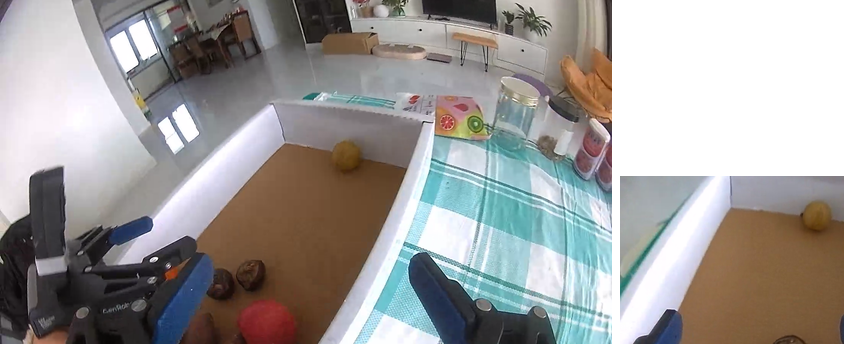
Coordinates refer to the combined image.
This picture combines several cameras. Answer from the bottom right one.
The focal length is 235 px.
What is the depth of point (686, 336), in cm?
25.1
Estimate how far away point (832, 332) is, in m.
0.26
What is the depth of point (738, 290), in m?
0.30
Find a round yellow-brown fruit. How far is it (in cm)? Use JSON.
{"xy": [817, 215], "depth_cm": 35.7}
